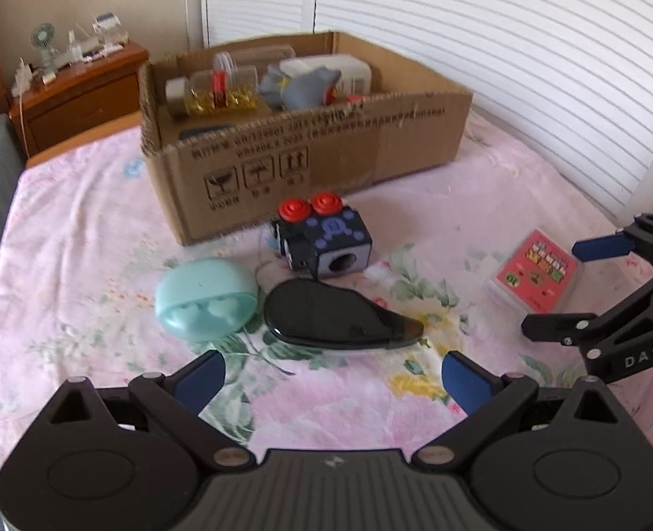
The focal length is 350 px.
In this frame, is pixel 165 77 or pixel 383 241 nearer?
pixel 383 241

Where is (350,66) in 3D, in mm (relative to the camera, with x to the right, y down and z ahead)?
(23, -206, 319)

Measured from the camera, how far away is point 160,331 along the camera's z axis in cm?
18.0

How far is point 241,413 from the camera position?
0.156m

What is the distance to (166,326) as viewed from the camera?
171 millimetres

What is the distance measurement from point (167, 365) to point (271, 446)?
71mm

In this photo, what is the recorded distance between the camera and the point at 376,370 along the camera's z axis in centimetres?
17.4

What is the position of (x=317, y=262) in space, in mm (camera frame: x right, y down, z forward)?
(-5, -2, 195)

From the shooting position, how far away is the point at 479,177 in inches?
11.49

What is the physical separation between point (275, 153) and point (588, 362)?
20.5cm

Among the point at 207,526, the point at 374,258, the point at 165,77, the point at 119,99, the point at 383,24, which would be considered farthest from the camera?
the point at 119,99

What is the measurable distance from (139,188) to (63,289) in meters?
0.111

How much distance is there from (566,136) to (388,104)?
1.226ft

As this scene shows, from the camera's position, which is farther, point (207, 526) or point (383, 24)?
point (383, 24)

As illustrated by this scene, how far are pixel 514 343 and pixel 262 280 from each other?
0.159 metres

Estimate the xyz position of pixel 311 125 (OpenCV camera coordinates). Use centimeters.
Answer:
(-0.9, -8.5, 19.9)

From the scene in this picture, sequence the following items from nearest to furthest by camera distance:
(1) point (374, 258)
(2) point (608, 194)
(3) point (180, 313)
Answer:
(3) point (180, 313) < (1) point (374, 258) < (2) point (608, 194)

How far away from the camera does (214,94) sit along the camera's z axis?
0.290 meters

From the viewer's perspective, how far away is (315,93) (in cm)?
27.0

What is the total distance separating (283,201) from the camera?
234mm

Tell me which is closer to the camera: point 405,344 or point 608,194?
point 405,344

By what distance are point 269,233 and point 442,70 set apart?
48.7 cm

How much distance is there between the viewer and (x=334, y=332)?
173mm
